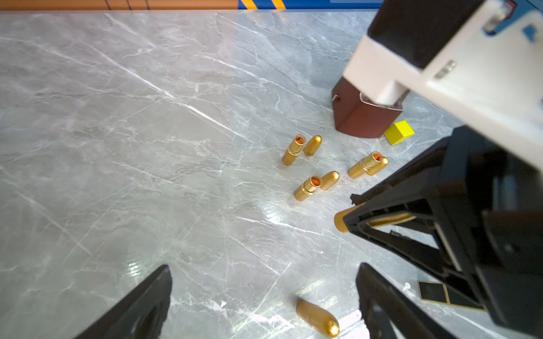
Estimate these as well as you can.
end effector tip to the yellow cube near 399,132 distance:
362 mm
